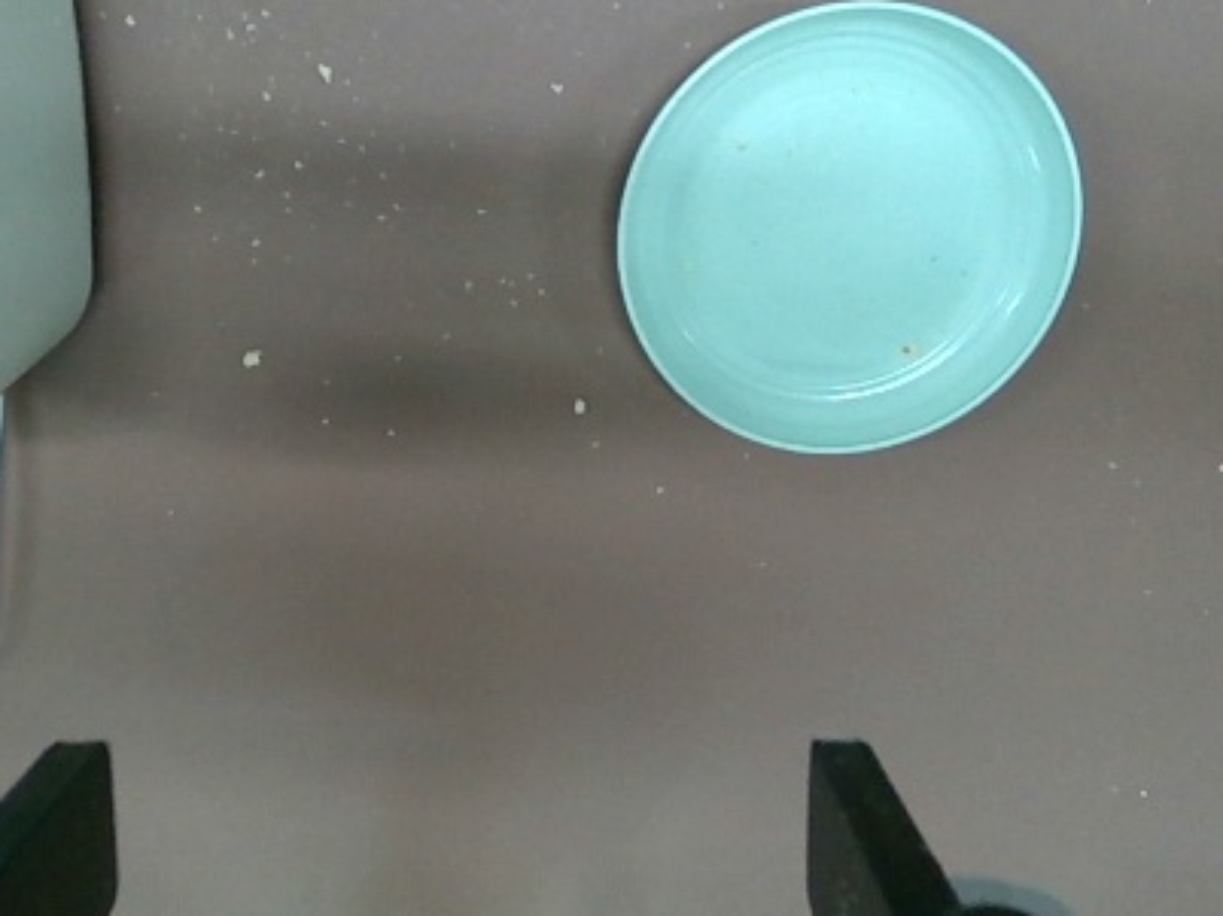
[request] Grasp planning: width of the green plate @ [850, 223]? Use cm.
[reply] Approximately 20.0 cm.
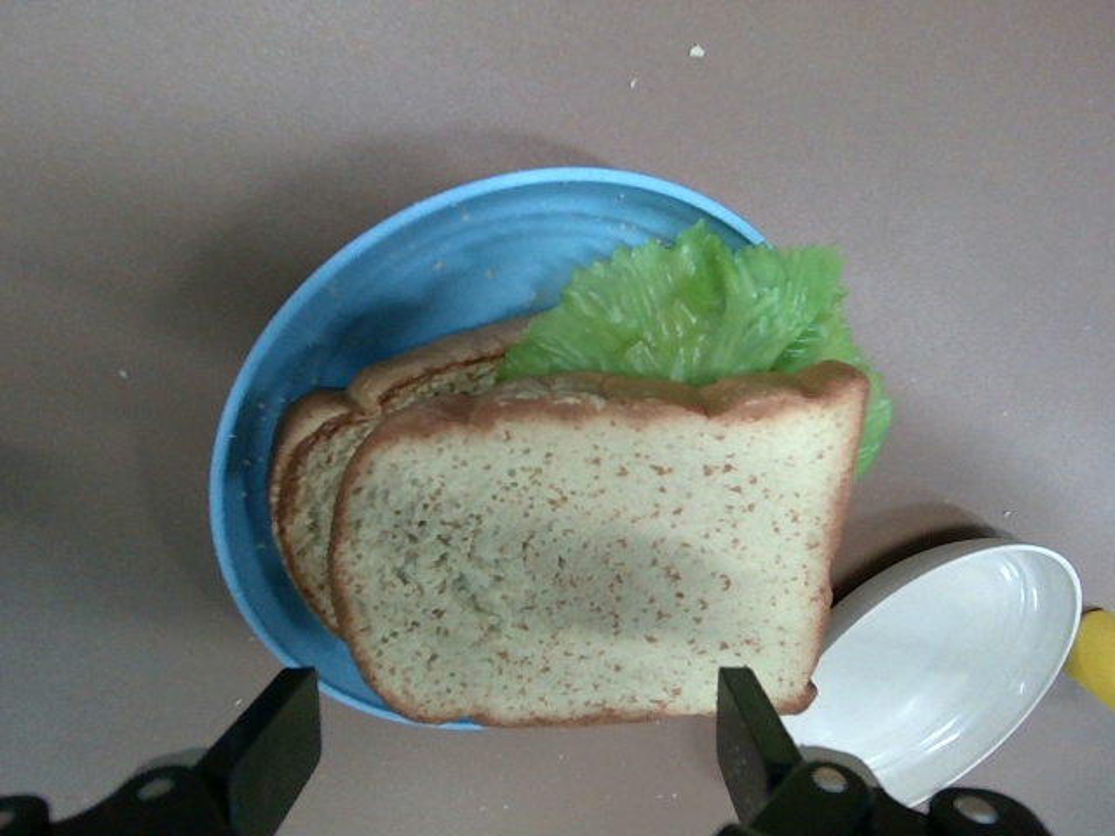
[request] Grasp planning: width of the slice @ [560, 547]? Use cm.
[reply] Approximately 12.3 cm.
